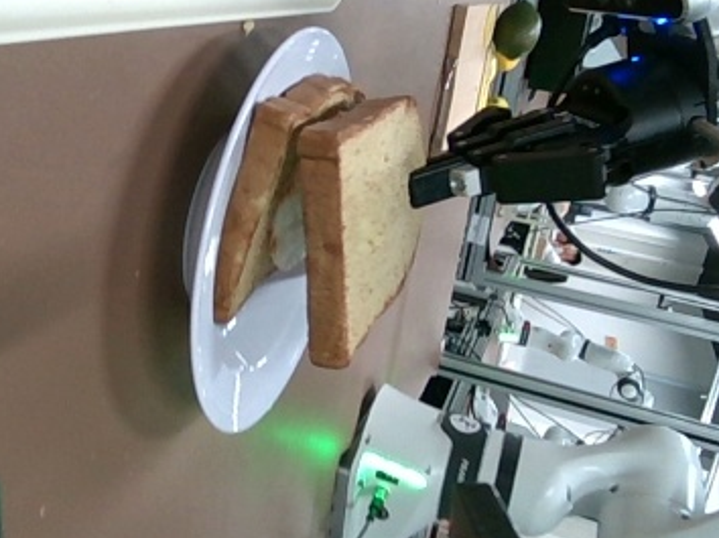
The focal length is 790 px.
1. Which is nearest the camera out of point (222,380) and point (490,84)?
point (222,380)
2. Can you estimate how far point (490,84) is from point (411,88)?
49.8 centimetres
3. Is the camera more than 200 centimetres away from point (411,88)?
no
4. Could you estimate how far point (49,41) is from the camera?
24.7 centimetres
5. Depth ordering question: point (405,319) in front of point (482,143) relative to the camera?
no
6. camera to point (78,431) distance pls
32.2 centimetres
